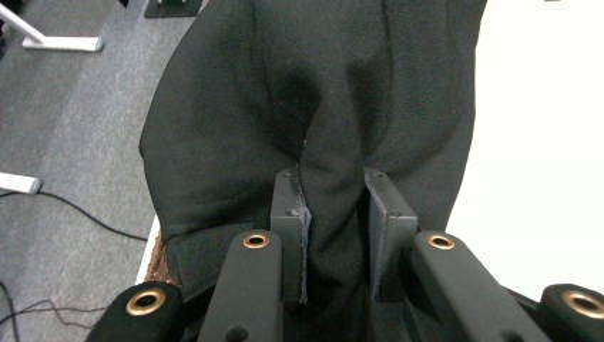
What depth does the camera see point (69, 103) at? A rough figure will do.
Answer: The camera is 147 centimetres from point (69, 103).
What is the direct line distance between point (73, 91) and point (279, 106)? A rough figure will do.
Answer: Somewhere around 181 centimetres.
Which one's further back, point (279, 106) or point (73, 91)?
Answer: My answer is point (73, 91).
